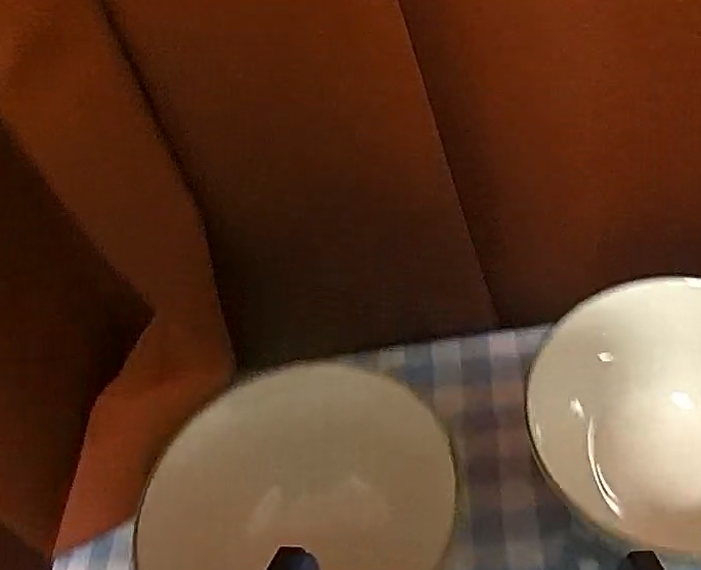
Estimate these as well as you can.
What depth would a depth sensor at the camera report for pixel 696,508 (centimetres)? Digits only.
20.6
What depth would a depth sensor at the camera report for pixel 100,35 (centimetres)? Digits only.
19.0
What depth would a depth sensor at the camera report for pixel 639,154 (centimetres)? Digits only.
25.1
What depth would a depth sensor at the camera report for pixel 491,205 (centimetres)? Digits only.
27.7
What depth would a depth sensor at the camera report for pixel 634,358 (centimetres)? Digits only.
23.4
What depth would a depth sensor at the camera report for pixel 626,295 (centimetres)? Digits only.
23.4
